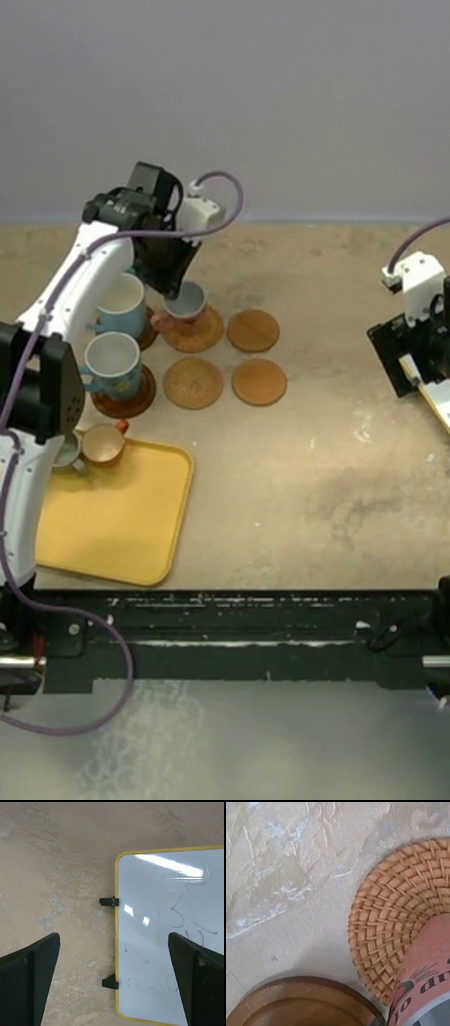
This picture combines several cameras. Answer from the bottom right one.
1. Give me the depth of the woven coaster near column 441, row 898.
Its depth is about 20.8 cm.
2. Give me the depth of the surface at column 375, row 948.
Its depth is about 22.1 cm.
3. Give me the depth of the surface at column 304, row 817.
Its depth is about 22.0 cm.
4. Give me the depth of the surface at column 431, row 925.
Its depth is about 19.6 cm.
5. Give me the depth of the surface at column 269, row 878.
Its depth is about 23.0 cm.
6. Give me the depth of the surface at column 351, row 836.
Its depth is about 21.7 cm.
